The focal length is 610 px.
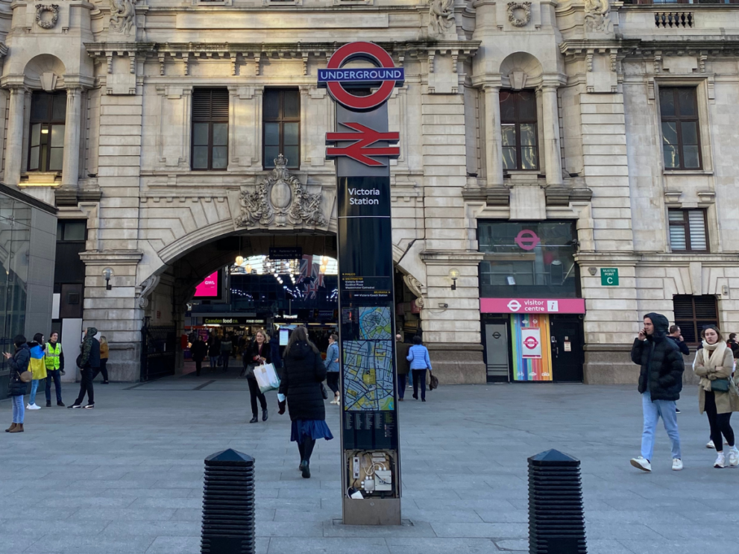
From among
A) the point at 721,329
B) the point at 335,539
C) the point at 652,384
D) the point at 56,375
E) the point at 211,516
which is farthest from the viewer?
the point at 721,329

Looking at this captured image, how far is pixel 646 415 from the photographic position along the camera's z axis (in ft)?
26.4

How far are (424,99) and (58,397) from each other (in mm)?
15342

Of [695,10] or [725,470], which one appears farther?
[695,10]

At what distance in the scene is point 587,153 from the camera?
22.5m

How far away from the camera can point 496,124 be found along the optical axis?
22.4m

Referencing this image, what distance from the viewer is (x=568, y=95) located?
75.9 ft

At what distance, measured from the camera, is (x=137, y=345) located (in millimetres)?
21601

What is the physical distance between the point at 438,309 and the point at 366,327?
15.9 metres

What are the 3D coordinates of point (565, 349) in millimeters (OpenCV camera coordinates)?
(7121, 2626, 22201)

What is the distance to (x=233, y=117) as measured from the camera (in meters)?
22.4

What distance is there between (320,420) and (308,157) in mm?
15861

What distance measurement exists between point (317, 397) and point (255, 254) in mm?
20405

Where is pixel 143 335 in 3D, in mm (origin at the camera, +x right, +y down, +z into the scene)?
(-8137, 2122, 22132)

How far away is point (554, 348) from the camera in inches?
874

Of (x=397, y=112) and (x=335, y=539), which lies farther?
(x=397, y=112)

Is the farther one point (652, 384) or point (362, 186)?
point (652, 384)

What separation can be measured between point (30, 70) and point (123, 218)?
660cm

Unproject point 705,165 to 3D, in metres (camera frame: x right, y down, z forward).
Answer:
(12.59, -4.16, 22.86)

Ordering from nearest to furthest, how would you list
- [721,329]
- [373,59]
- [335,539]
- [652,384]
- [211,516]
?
[211,516], [335,539], [373,59], [652,384], [721,329]

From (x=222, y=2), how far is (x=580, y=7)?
13292 mm

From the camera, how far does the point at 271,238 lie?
27.3 meters

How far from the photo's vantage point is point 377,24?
74.2 feet
